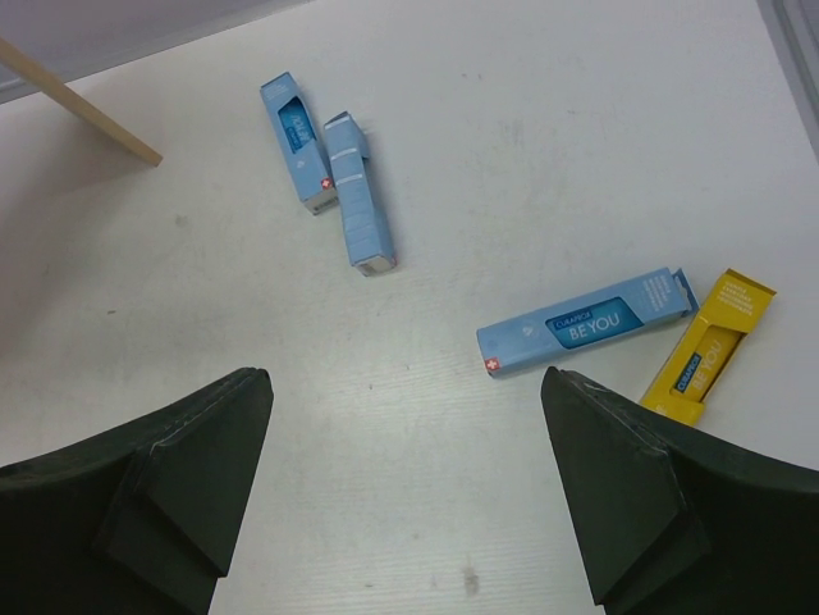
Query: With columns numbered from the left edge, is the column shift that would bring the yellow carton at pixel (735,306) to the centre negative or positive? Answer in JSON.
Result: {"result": "negative"}
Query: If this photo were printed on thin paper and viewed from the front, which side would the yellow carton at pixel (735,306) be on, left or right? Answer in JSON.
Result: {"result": "right"}
